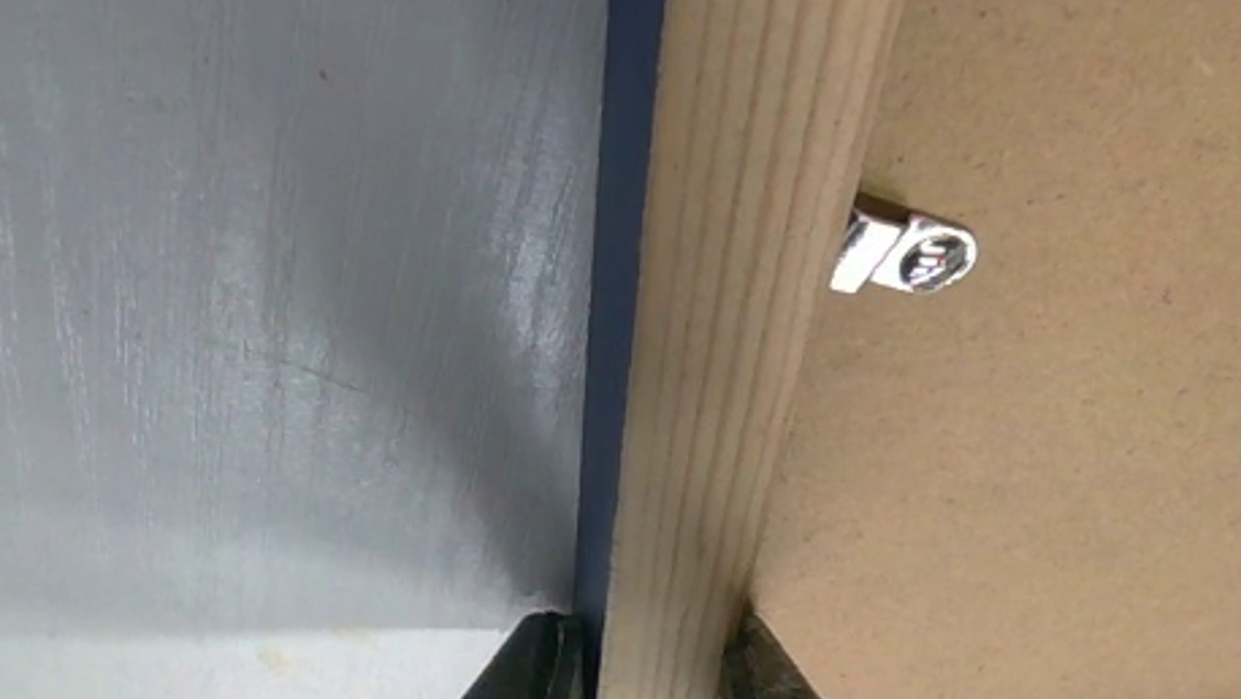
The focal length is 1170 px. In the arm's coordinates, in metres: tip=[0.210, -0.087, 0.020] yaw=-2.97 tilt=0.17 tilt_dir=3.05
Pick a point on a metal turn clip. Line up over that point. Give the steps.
Metal turn clip: at (909, 253)
Where the gripper would land: (640, 639)
Error right in the image ≈ 0.025 m
Error up in the image ≈ 0.061 m
Image right, in the arm's axes = (cos(yaw), sin(yaw)) = (cos(-2.97), sin(-2.97)) = (-0.985, -0.171)
Image up, in the arm's axes = (-sin(yaw), cos(yaw)) = (0.171, -0.985)
Move = error right × image right + error up × image up = 0.025 × (-0.985, -0.171) + 0.061 × (0.171, -0.985) = (-0.014, -0.064) m
Target = tip + move = (0.210, -0.087) + (-0.014, -0.064) = (0.196, -0.151) m
Length of the move = √((-0.014)² + (-0.064)²) = 0.066 m
Lined up before moving (within 0.02 m)? 0.066 ≥ 0.02, so no
